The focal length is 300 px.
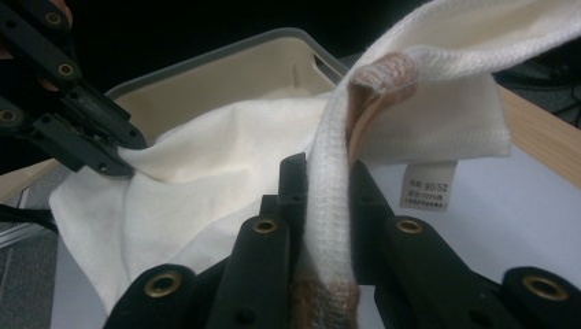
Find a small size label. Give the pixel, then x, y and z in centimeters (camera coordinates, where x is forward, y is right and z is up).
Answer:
(429, 185), at (14.8, 6.9, -1.1)

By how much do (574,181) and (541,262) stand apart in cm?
12.5

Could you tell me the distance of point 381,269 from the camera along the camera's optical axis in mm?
73

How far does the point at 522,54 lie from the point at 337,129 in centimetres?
5.9

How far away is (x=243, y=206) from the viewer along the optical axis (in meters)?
0.108

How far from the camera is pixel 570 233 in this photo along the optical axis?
0.259 metres

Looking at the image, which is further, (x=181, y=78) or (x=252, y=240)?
(x=181, y=78)

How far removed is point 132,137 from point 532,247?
1.044 ft

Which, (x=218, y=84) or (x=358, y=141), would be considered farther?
(x=218, y=84)

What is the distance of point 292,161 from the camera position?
0.314ft

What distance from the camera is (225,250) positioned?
9.5cm

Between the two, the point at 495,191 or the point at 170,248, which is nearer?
the point at 170,248

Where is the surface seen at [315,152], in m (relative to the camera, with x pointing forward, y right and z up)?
(0.084, 0.007, 0.003)

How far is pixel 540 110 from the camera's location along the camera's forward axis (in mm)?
380

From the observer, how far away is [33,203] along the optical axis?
1256 mm

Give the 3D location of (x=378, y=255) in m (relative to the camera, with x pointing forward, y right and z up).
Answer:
(0.076, 0.023, -0.023)

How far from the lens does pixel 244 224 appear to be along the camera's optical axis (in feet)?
0.237

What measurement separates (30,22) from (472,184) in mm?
356
